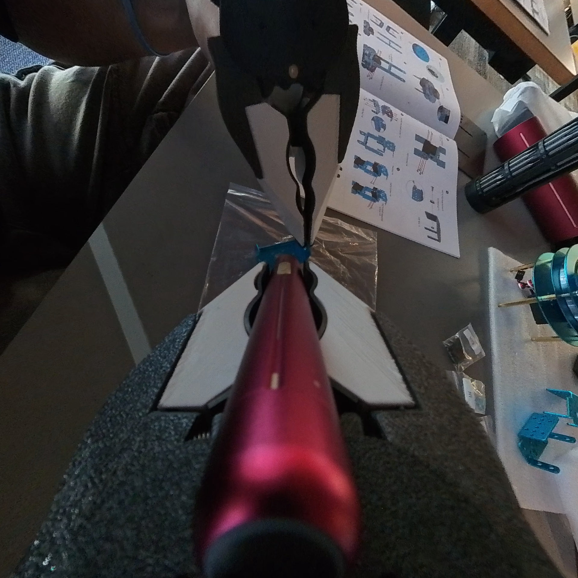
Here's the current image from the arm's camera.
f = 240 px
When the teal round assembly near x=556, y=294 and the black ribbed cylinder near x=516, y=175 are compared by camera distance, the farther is the black ribbed cylinder.
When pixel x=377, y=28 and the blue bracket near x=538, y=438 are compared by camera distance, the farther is pixel x=377, y=28.
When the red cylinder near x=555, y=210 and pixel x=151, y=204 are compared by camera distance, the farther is the red cylinder near x=555, y=210.
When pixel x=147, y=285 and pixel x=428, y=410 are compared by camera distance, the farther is pixel x=147, y=285.
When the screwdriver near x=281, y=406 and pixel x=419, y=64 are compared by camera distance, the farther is pixel x=419, y=64.
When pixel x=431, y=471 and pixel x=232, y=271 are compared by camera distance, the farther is pixel x=232, y=271.
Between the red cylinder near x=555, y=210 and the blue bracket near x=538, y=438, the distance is 35.4 cm.
